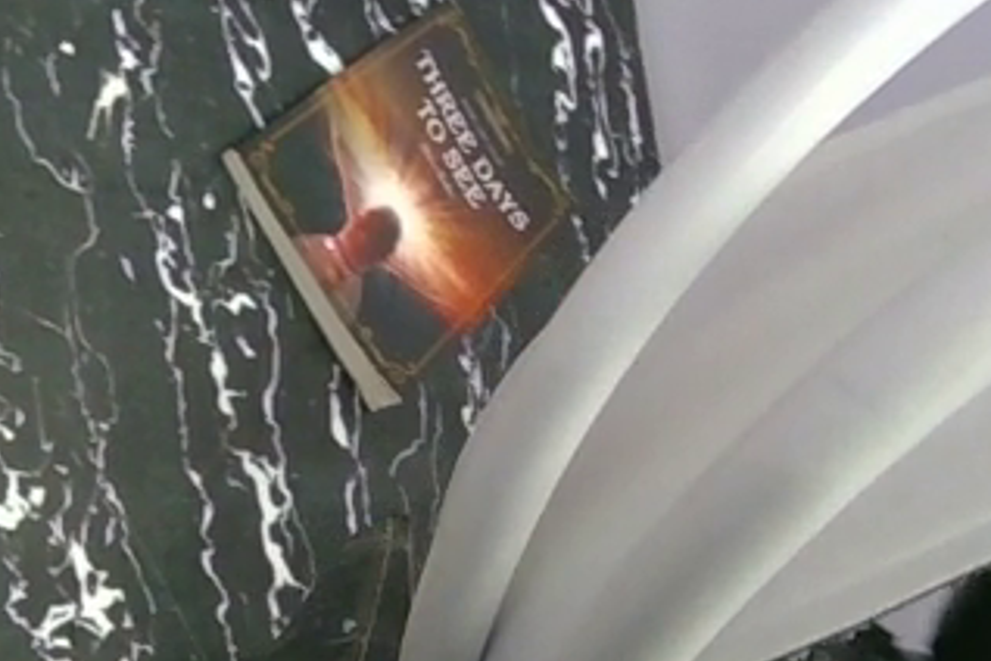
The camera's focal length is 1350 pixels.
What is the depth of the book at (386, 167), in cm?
70.9
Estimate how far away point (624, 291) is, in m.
0.09
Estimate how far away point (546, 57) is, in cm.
84.7
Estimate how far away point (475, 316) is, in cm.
72.3
